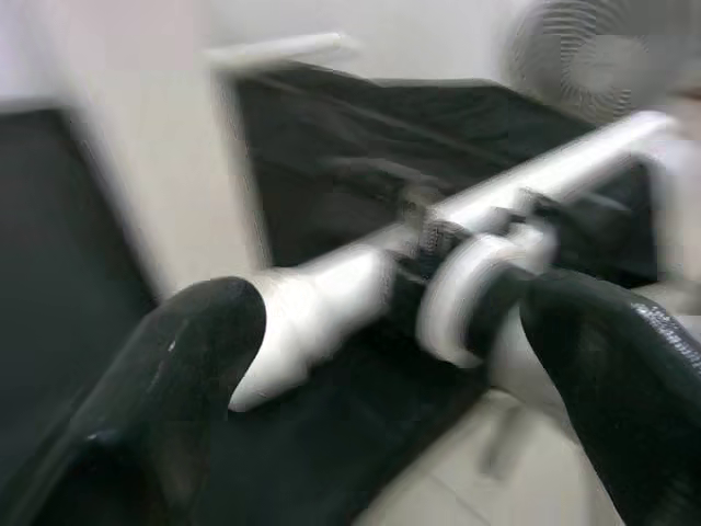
How far back from the lens is the point at (456, 429)?

Depth: 9.5in.

How far back from the lens is the point at (219, 300)?

Depth: 3.3in.

How far back from the lens is the point at (578, 100)?

Depth: 26.2in.

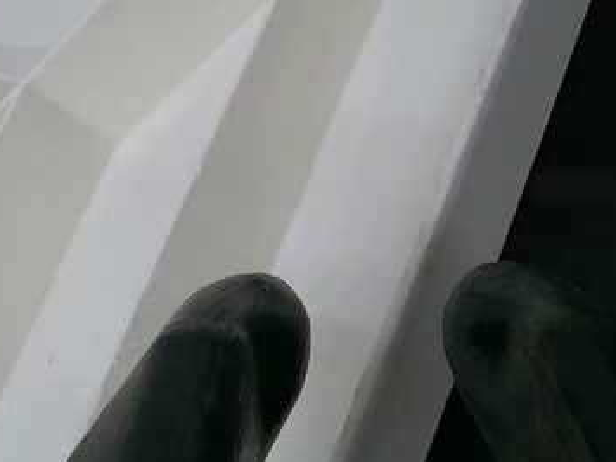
How far back from the lens is the point at (393, 360)?

Depth: 4.4in.

How far back from the lens is the point at (248, 359)?

Depth: 3.0in.

How far back from the lens is the point at (177, 161)?

Depth: 6.7in.

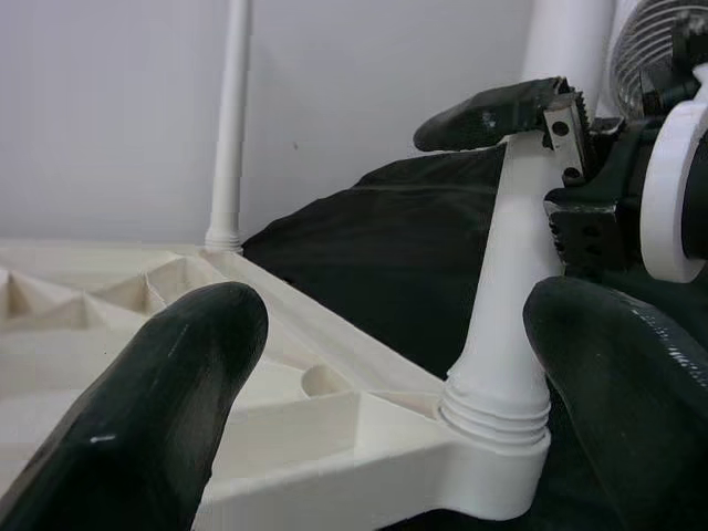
How far back from the lens is the point at (597, 71)?

Depth: 8.6in.

How far back from the lens is the point at (590, 194)?

Depth: 7.5in.

How far back from the lens is the point at (615, 340)?

Depth: 2.9in.

